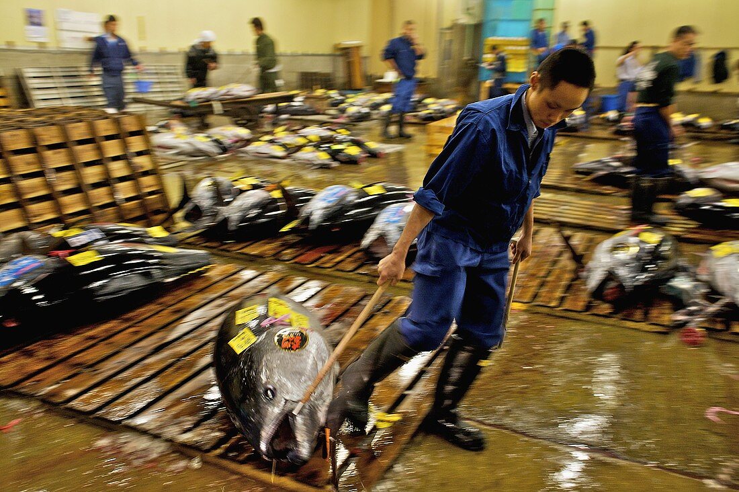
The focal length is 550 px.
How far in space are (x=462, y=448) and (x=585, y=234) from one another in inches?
124

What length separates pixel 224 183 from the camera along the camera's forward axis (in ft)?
15.6

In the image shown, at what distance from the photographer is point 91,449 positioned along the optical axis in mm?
2250

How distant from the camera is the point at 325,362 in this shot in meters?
2.28

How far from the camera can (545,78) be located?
1.70 m

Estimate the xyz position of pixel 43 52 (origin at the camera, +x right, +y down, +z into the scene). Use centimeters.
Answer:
(-603, -359, 1013)

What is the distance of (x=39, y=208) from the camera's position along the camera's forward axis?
4.18 m

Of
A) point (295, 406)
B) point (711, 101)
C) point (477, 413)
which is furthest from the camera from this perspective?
point (711, 101)

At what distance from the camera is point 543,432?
7.76 ft

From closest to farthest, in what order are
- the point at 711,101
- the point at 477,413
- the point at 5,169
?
the point at 477,413, the point at 5,169, the point at 711,101

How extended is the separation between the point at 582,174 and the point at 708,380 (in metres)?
4.74

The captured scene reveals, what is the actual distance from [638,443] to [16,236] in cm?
375

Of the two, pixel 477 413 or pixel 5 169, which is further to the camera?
pixel 5 169

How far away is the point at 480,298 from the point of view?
2.06m

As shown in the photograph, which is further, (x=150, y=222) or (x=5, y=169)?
(x=150, y=222)

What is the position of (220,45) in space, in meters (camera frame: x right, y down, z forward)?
(-3.92, -5.27, 14.38)

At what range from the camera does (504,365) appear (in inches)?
114

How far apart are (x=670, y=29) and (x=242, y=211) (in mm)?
14392

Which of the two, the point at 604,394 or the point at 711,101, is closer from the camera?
the point at 604,394

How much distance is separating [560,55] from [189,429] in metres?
2.03

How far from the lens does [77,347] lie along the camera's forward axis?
3000 millimetres

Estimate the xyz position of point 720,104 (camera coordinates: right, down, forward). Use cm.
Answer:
(879, -354, 1372)

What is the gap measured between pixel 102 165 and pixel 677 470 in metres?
4.57
